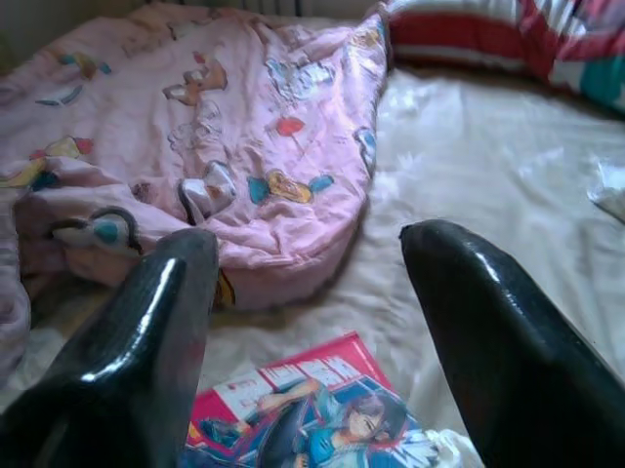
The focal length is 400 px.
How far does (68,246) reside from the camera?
1.525 ft

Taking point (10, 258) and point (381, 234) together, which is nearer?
point (10, 258)

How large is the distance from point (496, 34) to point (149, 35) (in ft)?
3.140

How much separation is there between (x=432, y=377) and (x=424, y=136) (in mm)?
496

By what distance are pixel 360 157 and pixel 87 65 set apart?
772 millimetres

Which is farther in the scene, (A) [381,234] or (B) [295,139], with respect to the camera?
(B) [295,139]

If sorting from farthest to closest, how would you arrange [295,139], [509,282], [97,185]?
[295,139], [97,185], [509,282]

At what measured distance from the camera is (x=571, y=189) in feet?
2.048

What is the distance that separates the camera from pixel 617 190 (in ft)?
1.940

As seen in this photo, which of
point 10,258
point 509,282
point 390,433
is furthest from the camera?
point 10,258

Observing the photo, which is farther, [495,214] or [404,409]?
[495,214]

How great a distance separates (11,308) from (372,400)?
0.388m

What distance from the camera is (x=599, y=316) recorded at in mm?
451

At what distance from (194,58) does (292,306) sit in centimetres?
85.0

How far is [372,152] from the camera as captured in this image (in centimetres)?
67.0

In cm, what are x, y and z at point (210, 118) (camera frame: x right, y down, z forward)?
(-19.6, -22.1, 74.9)

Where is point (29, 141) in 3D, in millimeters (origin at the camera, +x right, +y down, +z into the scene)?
(-541, -176, 743)

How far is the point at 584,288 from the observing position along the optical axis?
1.578 ft

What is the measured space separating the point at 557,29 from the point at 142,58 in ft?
3.249

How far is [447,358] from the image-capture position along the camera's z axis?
0.278 ft

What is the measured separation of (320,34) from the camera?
110.5cm

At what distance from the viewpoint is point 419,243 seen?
9.5 cm

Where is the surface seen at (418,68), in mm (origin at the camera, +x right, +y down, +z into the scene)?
(267, -419, 988)
